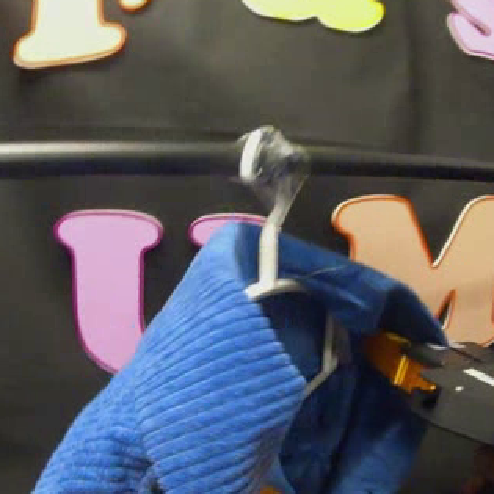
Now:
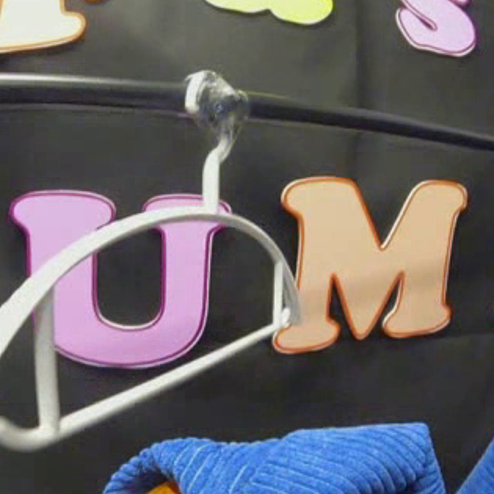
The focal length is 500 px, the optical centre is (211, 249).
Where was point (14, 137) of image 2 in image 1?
hidden
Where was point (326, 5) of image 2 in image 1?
[377, 11]
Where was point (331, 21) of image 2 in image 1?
[382, 27]
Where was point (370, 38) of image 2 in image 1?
[422, 44]
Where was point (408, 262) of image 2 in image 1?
[460, 280]
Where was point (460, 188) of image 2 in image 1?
out of view
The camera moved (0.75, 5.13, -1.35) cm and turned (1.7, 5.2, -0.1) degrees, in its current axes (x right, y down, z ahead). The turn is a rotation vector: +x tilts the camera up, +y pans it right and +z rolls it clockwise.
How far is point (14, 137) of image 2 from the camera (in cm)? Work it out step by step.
Same point in image 1: hidden, so can't triangulate
Depth ≈ 62.9 cm
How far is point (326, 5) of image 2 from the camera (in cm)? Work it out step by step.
Same point in image 1: (377, 11)
Lens distortion: too large to triangulate
Depth ≈ 70.8 cm
